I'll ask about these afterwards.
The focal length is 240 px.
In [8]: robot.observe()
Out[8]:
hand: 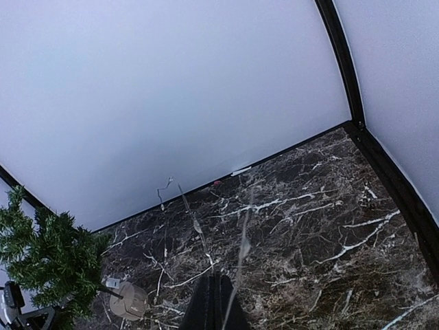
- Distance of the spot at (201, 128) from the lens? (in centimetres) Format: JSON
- {"answer_cm": 61.7}
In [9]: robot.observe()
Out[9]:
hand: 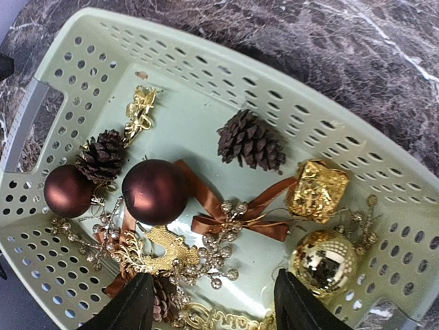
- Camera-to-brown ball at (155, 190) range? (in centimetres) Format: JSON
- {"answer_cm": 14.7}
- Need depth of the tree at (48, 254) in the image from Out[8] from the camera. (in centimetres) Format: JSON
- {"answer_cm": 32.5}
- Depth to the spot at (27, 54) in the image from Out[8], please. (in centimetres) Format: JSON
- {"answer_cm": 45.1}
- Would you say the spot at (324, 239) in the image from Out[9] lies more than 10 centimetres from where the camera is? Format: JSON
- {"answer": true}
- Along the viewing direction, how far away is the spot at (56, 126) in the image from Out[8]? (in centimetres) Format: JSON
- {"answer_cm": 60.2}
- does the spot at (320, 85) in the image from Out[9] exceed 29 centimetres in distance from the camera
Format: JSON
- {"answer": false}
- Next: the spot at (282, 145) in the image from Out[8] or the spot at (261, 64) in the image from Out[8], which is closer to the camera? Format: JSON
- {"answer": "spot at (261, 64) in the image from Out[8]"}
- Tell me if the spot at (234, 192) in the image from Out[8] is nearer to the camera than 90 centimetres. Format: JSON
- {"answer": true}
